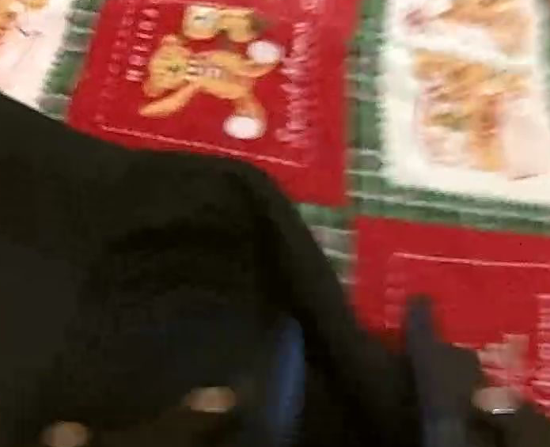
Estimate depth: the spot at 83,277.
122 millimeters
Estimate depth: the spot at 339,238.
135 millimeters
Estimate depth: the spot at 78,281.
122 millimeters
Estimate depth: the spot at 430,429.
71 millimeters
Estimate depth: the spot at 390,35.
156 millimeters
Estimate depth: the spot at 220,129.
140 millimeters
